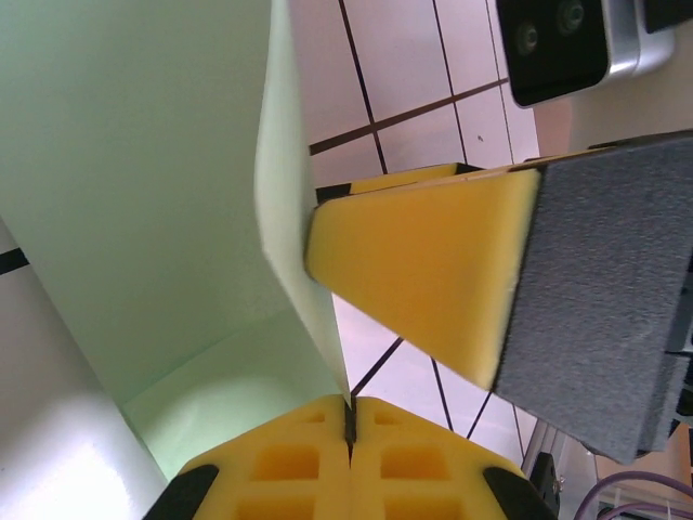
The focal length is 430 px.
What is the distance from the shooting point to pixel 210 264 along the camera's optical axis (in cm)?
13.0

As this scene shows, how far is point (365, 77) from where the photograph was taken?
0.20 metres

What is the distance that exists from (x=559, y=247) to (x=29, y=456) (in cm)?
11.5

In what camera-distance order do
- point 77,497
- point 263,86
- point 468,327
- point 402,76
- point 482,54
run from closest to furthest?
point 468,327, point 77,497, point 263,86, point 402,76, point 482,54

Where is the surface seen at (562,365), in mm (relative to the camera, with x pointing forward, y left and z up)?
(69, -35, -17)

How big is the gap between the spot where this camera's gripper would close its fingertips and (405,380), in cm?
12.9

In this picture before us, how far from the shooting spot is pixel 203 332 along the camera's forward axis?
12.7 centimetres

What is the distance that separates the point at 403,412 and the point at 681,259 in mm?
54

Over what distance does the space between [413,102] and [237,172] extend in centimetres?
13.0

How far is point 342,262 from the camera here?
81 mm

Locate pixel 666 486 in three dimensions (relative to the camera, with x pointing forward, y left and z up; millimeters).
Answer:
(581, -440, -307)

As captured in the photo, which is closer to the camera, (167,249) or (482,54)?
(167,249)

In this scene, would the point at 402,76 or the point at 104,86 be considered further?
the point at 402,76

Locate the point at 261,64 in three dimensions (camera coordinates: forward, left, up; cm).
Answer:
(14.8, 2.9, 6.9)

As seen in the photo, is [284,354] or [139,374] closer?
[139,374]

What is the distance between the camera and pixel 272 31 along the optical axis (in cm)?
15.2

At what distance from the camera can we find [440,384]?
9.70 inches

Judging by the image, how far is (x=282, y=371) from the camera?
0.496 ft

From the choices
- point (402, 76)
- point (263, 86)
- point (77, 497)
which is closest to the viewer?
point (77, 497)

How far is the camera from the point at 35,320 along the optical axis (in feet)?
0.31

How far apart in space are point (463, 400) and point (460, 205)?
23.2cm

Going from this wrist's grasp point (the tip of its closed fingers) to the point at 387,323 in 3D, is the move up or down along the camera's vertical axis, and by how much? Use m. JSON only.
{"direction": "up", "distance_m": 0.023}

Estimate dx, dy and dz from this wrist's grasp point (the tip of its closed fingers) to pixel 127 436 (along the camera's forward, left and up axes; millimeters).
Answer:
(15, 57, -10)

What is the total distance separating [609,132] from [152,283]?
0.14 meters

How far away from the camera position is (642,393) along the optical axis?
0.239ft

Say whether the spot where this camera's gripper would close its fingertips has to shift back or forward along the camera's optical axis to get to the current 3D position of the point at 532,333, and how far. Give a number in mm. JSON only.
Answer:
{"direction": "back", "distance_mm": 27}
